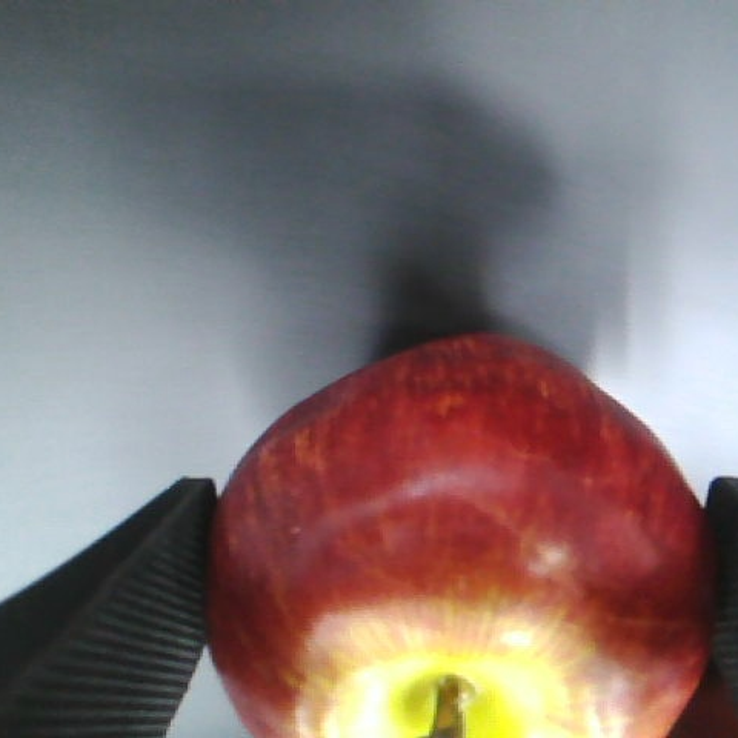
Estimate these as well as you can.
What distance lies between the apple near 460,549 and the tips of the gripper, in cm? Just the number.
2.8

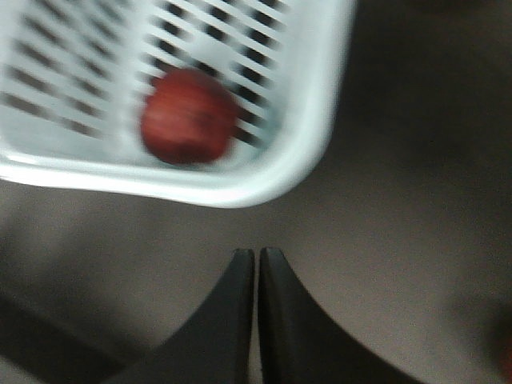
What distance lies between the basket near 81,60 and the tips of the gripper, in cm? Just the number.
23.1

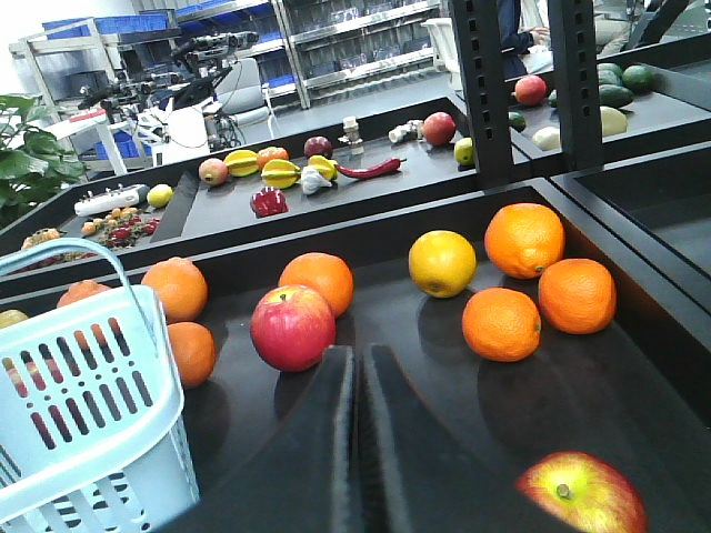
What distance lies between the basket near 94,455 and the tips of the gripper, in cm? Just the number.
26.7

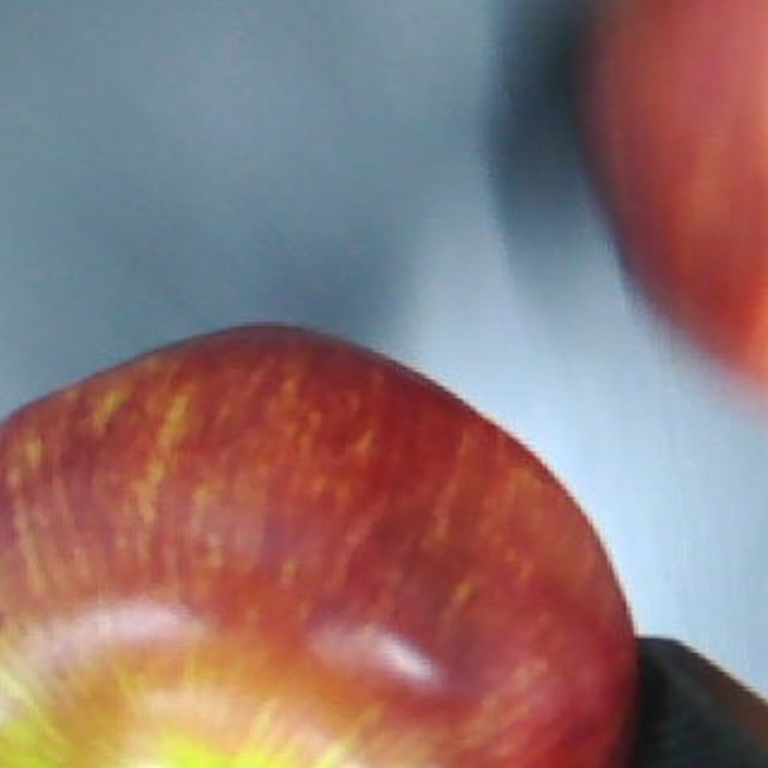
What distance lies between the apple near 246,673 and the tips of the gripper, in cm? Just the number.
2.9

